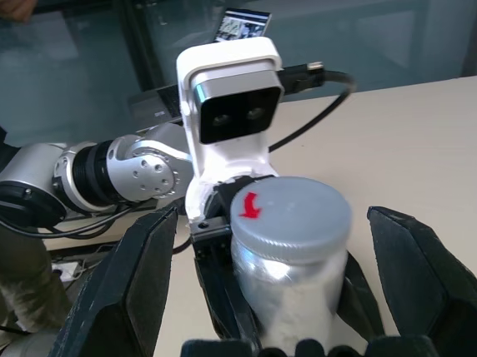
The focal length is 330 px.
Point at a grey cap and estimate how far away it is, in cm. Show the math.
Position in the image: (291, 220)
Endpoints: (231, 219), (350, 219)
Span in pixels = 350 − 231 = 119 px
Actual span ≈ 4.7 cm
Depth = focal length × actual span / span in pixels = 330 × 4.7 / 119 = 13.0 cm
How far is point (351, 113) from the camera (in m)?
0.656
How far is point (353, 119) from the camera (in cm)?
63.0
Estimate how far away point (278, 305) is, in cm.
13.9
